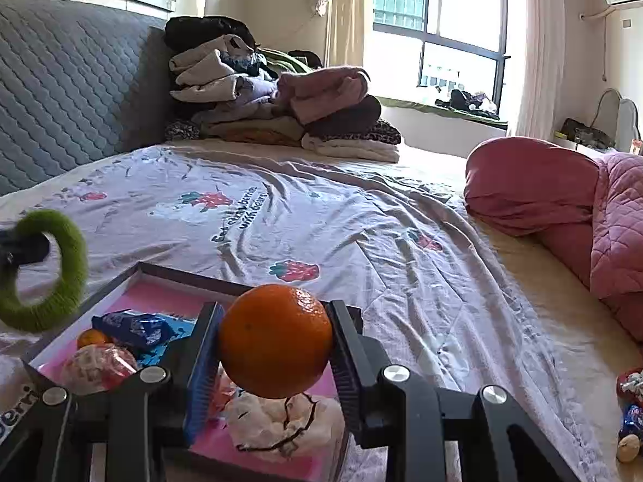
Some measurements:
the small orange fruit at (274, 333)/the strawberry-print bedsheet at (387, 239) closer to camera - the small orange fruit
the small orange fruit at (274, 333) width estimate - 1.4 inches
